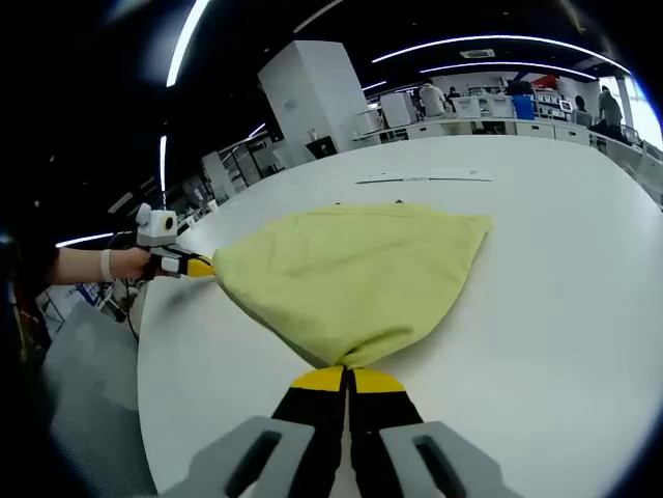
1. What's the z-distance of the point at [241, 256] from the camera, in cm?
30.4cm
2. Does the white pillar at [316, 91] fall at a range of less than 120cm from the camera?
no
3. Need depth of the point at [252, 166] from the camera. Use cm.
529.6cm
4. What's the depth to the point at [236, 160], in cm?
501.2cm
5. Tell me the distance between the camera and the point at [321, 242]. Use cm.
25.9cm
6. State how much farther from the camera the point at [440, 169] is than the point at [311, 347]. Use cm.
25.0cm
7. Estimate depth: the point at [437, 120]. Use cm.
173.3cm
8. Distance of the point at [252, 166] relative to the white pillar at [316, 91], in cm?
391.8cm
